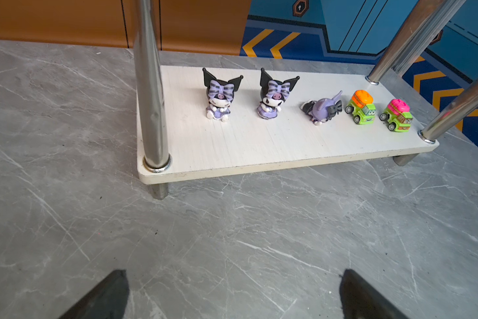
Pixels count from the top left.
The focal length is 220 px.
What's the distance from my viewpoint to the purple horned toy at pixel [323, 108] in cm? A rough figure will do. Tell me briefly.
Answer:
Roughly 32 centimetres from the viewpoint.
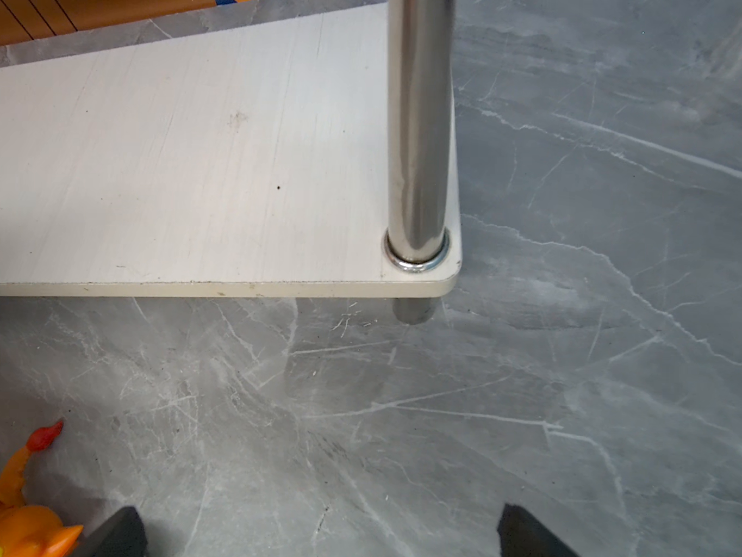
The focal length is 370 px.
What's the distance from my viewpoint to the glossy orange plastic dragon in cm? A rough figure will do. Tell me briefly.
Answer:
Roughly 19 centimetres from the viewpoint.
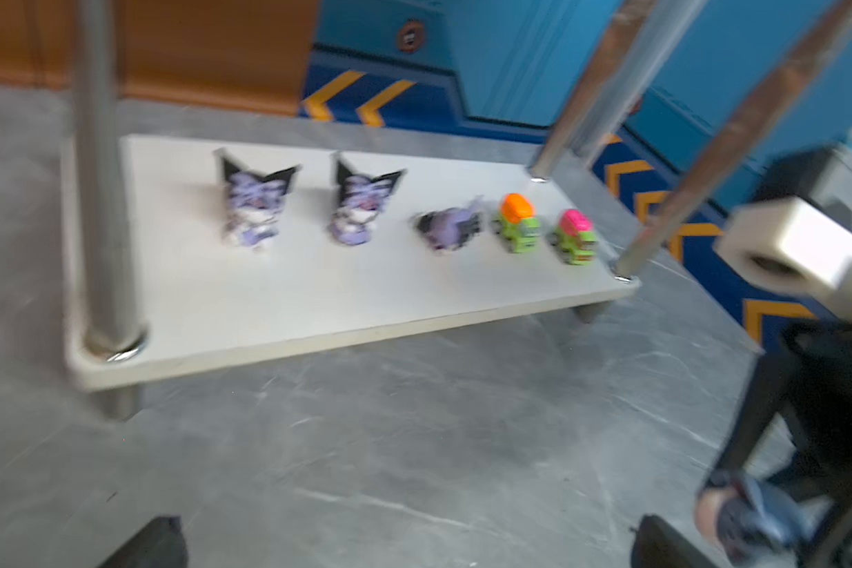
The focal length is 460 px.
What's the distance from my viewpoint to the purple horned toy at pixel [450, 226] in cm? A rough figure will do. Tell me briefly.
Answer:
Roughly 38 centimetres from the viewpoint.
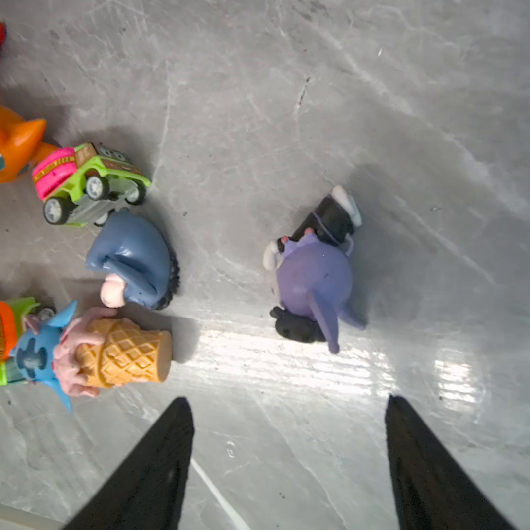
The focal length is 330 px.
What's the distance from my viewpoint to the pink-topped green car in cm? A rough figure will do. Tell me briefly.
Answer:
Roughly 16 centimetres from the viewpoint.
